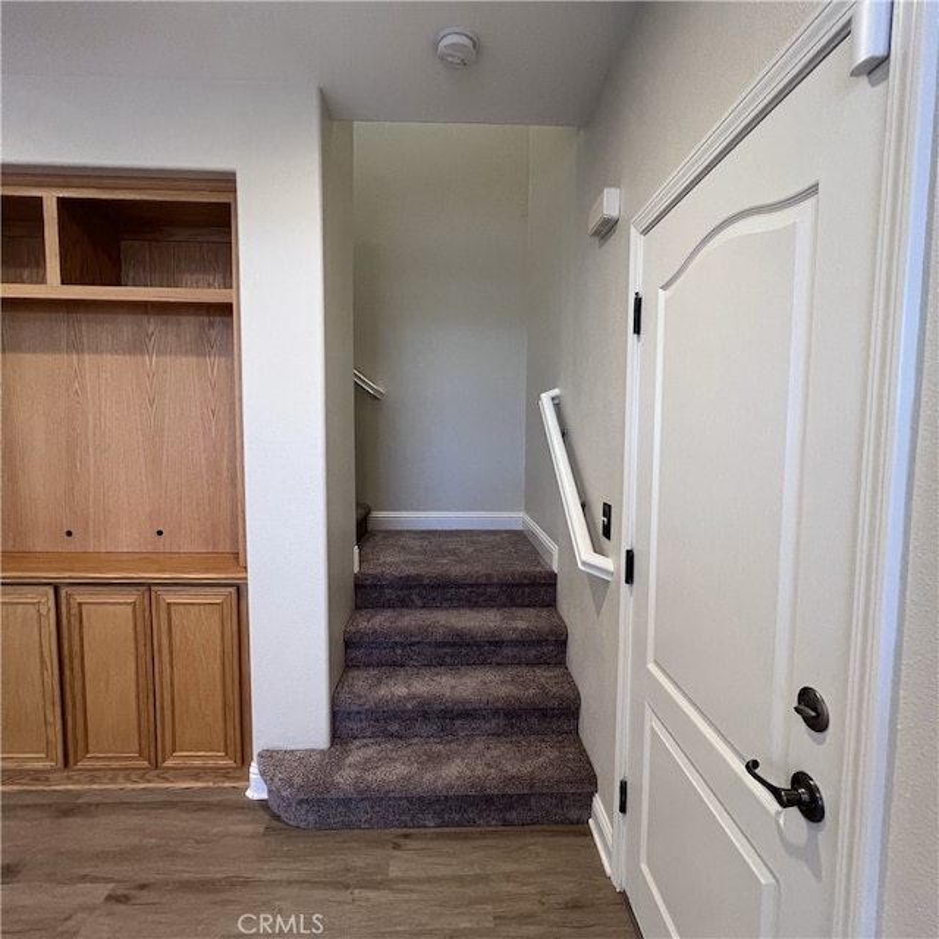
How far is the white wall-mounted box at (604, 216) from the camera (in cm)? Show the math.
Edges: (606, 187), (602, 238)
Real size ~ 16.8 cm
Apparent size = sqrt((606 - 602)**2 + (238 - 187)**2) = 51 px
Focal length ~ 530 px
Depth = focal length * real size / apparent size = 530 * 16.8 / 51 = 174.6 cm
